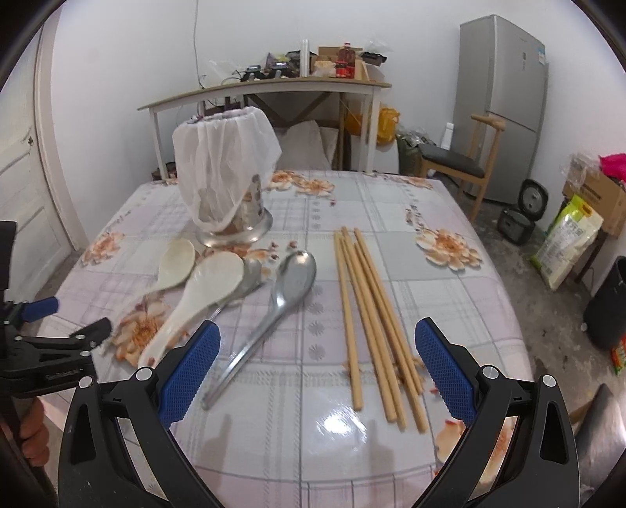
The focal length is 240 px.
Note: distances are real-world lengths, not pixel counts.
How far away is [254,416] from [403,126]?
2294 mm

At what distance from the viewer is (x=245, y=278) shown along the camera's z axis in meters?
0.247

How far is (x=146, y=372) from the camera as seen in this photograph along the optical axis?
60 mm

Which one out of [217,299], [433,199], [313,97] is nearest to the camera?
[217,299]

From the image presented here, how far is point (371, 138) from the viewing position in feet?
2.946

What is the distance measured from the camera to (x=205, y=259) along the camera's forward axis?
26.2 cm

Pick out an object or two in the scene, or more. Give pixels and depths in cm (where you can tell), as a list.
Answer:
- long wooden table [266,88]: 78.3 cm
- white rice spoon [200,297]: 22.4 cm
- cream ladle [176,264]: 25.0 cm
- grey fridge [505,106]
- rice cooker [522,215]: 118.7 cm
- metal utensil holder [235,227]: 30.4 cm

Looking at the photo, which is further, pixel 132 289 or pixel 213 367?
pixel 132 289

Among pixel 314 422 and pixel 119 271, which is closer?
pixel 314 422

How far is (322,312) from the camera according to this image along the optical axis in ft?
0.758

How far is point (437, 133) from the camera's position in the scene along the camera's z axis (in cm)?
184.0

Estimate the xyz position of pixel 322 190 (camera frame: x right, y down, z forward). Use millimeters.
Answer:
(5, -126, 446)

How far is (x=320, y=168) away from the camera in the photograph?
58.58 inches

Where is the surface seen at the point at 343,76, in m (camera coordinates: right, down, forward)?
(0.131, -1.002, 1.049)

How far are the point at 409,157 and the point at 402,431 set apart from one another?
6.584 ft

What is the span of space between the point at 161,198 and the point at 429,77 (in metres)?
2.270

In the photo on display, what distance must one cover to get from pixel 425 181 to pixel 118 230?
69.8cm

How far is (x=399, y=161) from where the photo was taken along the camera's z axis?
182.0cm
